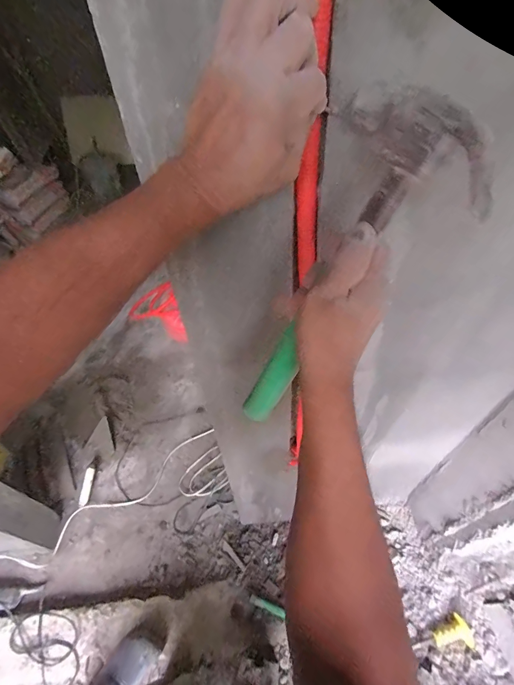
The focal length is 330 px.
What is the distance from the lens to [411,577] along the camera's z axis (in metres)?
1.06

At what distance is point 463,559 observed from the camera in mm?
1007

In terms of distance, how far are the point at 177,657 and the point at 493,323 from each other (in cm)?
126.3

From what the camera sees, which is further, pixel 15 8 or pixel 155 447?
pixel 155 447

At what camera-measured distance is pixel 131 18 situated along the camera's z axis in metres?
0.21

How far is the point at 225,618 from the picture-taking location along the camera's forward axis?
105.1 cm

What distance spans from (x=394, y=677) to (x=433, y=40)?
0.45 meters

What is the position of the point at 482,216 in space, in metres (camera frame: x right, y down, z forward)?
(0.251, -0.140, 0.367)

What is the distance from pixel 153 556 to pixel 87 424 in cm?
65.8

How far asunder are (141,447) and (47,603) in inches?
22.52

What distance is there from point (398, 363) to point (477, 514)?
0.55 metres

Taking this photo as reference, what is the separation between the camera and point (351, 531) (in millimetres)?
241

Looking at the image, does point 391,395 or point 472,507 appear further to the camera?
point 472,507

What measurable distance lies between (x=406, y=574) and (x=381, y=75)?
1314 mm

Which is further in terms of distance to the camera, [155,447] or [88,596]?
[155,447]

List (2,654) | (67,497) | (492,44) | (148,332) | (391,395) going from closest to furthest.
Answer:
(492,44)
(391,395)
(2,654)
(67,497)
(148,332)

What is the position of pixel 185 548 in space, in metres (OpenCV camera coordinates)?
(-0.261, 0.750, 1.199)

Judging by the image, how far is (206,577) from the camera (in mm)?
1150

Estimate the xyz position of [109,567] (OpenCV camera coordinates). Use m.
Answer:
(-0.532, 0.810, 1.187)

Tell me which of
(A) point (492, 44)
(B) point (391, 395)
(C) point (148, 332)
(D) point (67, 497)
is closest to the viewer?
(A) point (492, 44)

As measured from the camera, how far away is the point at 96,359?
1.72 meters

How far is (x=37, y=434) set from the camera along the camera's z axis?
4.787ft

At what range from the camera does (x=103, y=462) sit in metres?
1.39
